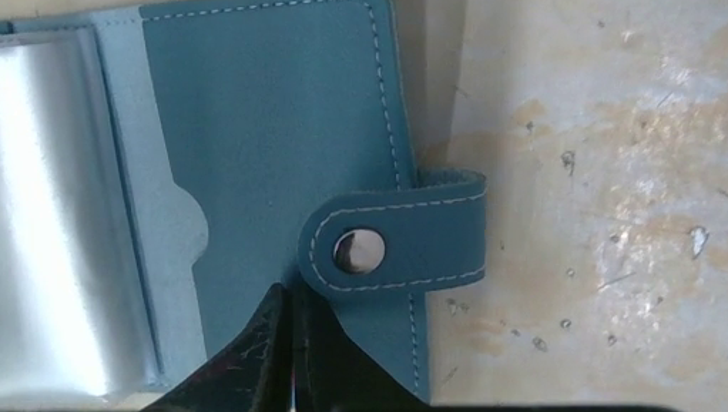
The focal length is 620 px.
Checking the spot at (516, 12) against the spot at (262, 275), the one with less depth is the spot at (516, 12).
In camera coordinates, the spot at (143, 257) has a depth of 15.6 centimetres.
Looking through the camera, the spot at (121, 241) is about 15.4 centimetres away.
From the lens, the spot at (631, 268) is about 13.4 centimetres away.
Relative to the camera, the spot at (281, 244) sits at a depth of 14.6 centimetres.
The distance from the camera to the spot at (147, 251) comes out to 15.6 centimetres.
